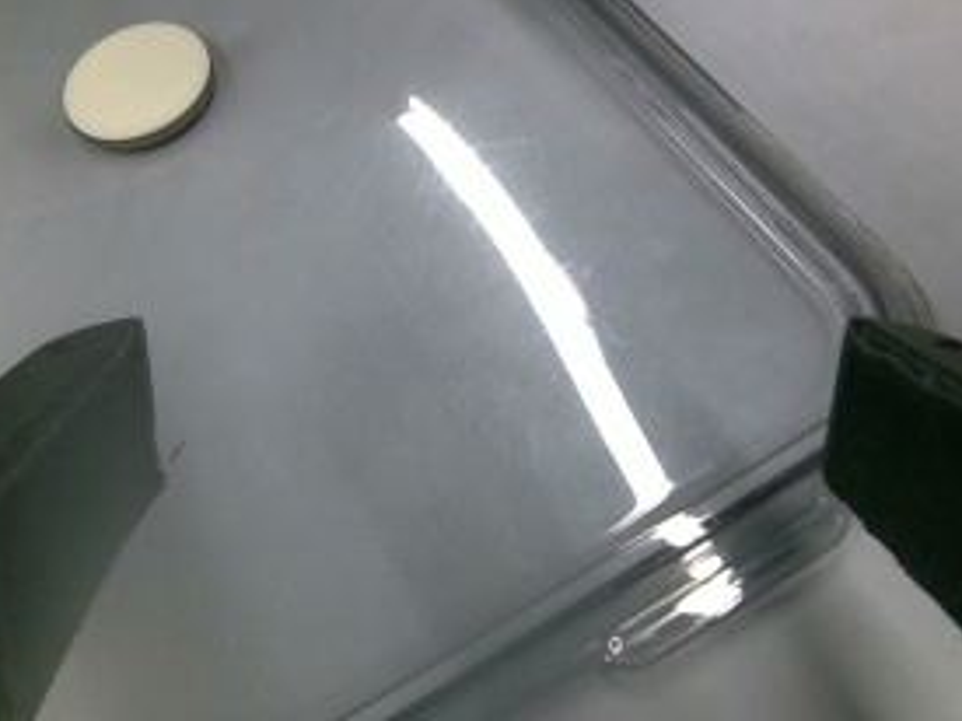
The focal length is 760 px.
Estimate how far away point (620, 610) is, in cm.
11.3
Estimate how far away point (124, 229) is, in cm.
16.0
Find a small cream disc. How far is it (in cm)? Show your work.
Location: (138, 89)
Endpoints: (70, 121), (207, 52)
Size in pixels = √((207 - 70)² + (121 - 52)²) = 153 px
True size ≈ 3.5 cm
Distance from the camera = focal length × true size / size in pixels = 760 × 3.5 / 153 = 17.4 cm
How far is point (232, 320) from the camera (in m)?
0.146
